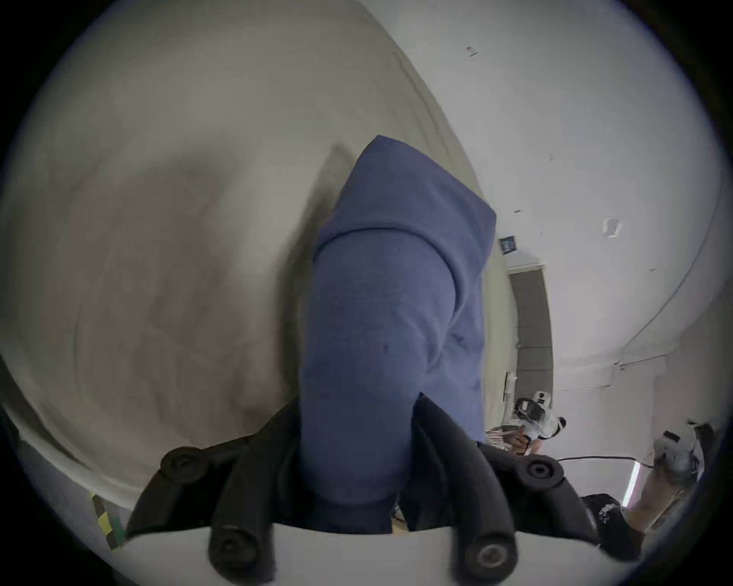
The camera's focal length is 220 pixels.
Distance from camera: which is greater, pixel (502, 172) or pixel (525, 382)? Reply in plain English.
Answer: Pixel (525, 382) is further away.
Distance from camera: which is greater, pixel (499, 169) or pixel (509, 240)? Reply in plain English.
Answer: Pixel (509, 240) is further away.
Distance from camera: which is greater, pixel (550, 322) or pixel (548, 258)? Reply in plain English.
Answer: Pixel (548, 258) is further away.
Find the distance between pixel (548, 258) and pixel (499, 169). Answer in m. Reply in plain English.
Answer: About 0.94m.
What distance separates pixel (510, 305) from the camera? Answer in m. Reply in plain English.
Answer: I'd estimate 1.18m.
How far is pixel (509, 240) from pixel (510, 305)? Answer in m. Reply in plain English.
Answer: My estimate is 0.51m.
